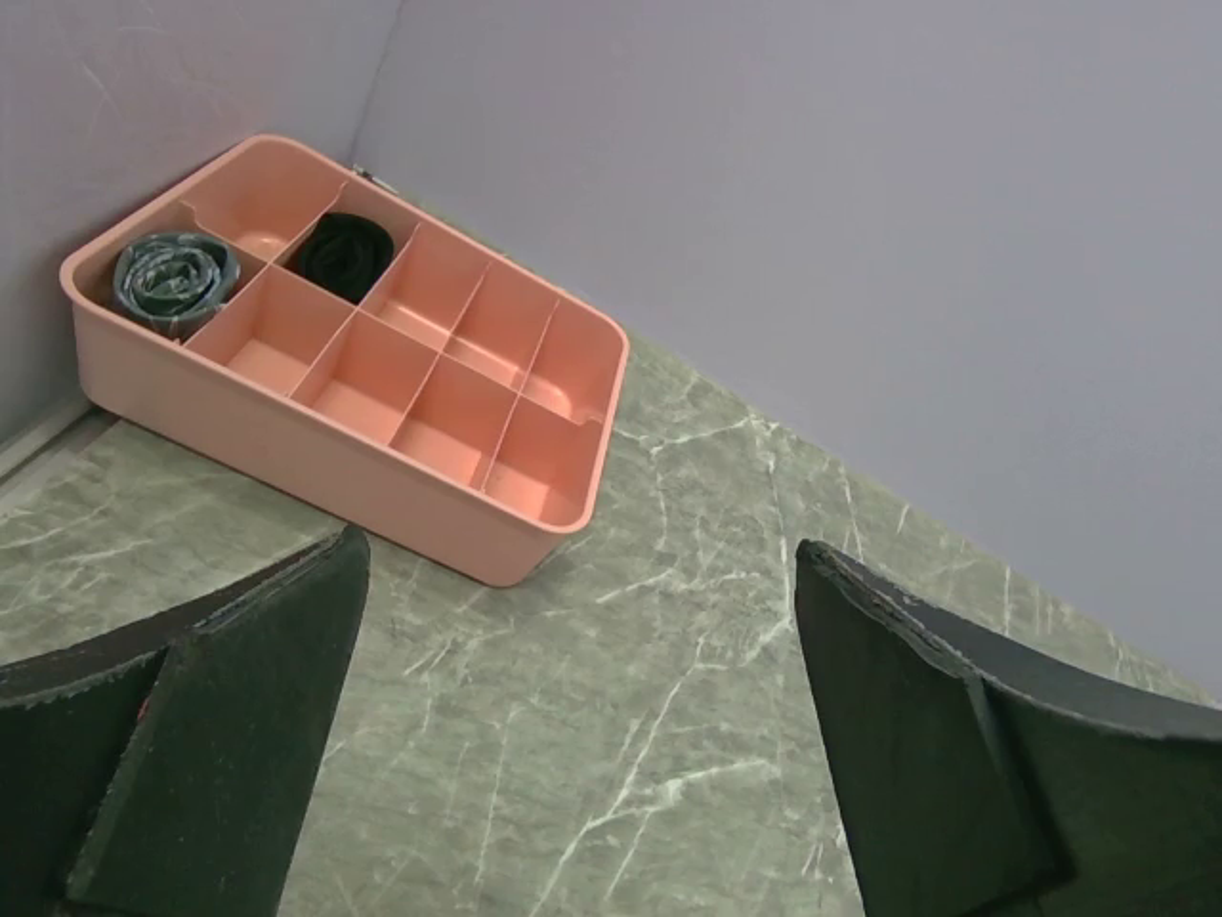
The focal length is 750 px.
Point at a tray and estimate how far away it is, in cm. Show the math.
Pixel: (382, 507)
Endpoints: (106, 233), (604, 461)
Apparent size = √((604 - 106)² + (461 - 233)²) = 548 px
Physical size ≈ 30.8 cm
Distance from the camera = focal length · physical size / apparent size = 750 · 30.8 / 548 = 42.2 cm
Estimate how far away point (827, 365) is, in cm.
75.5
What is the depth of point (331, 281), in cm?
50.8
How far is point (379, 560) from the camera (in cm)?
45.6
